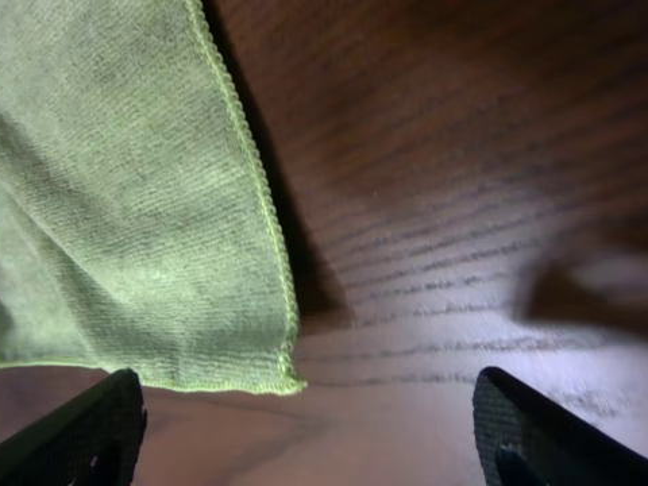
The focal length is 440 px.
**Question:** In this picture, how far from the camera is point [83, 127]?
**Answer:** Approximately 0.163 m.

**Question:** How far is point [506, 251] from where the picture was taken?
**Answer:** Approximately 0.101 m.

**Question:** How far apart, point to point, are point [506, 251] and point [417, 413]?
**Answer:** Approximately 0.059 m.

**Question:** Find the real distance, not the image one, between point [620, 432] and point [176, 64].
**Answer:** Approximately 0.150 m.

